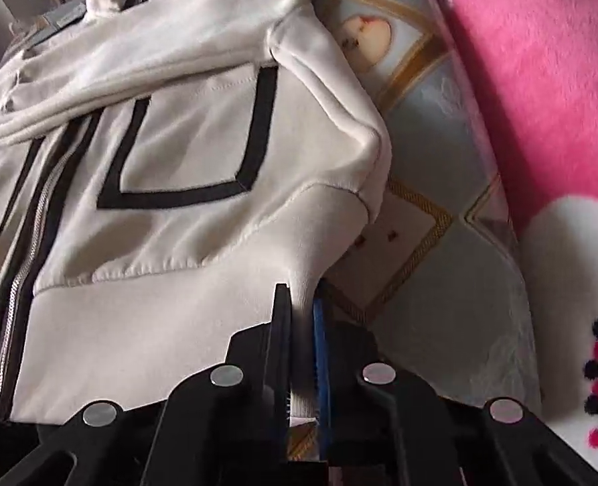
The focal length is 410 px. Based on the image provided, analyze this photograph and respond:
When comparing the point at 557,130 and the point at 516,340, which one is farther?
the point at 557,130

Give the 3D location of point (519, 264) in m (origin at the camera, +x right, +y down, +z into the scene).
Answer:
(0.110, 0.013, 0.187)

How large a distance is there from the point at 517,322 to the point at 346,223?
9.6 centimetres

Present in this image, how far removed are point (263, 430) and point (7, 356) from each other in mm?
243

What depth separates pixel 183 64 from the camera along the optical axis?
30.2cm

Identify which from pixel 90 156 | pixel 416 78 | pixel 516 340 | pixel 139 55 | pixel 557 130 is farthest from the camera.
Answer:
pixel 139 55

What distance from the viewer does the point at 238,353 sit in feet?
0.306

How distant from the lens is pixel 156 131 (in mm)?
287

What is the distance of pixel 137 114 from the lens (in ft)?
1.002

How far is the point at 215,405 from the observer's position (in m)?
0.074

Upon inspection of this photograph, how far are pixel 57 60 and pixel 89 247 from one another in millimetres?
327

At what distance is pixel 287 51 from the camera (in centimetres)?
26.9

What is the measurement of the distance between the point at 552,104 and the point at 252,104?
201mm

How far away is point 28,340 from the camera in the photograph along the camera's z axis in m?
0.219

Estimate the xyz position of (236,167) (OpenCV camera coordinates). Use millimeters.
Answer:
(-39, -46, 248)

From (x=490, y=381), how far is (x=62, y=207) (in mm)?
293

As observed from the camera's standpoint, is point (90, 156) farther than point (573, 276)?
Yes

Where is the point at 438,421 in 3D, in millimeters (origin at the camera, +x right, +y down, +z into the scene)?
(25, 33, 68)

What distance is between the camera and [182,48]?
31.4 centimetres

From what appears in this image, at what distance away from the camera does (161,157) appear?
0.881 feet

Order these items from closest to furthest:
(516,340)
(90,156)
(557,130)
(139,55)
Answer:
(516,340)
(557,130)
(90,156)
(139,55)

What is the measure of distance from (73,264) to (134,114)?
0.141m

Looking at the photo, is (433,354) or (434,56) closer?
(433,354)
